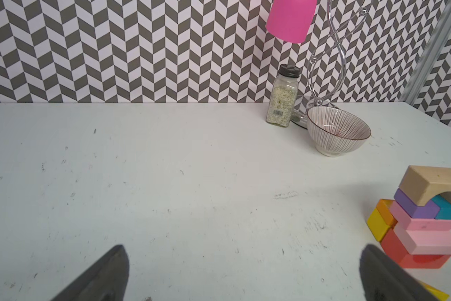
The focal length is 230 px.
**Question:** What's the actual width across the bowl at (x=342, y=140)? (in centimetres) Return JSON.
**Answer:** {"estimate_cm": 11.2}

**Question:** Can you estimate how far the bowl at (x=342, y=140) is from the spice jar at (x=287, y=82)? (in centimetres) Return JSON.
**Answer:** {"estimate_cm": 14.8}

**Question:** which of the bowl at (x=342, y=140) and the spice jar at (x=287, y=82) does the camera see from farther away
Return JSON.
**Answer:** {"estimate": "spice jar"}

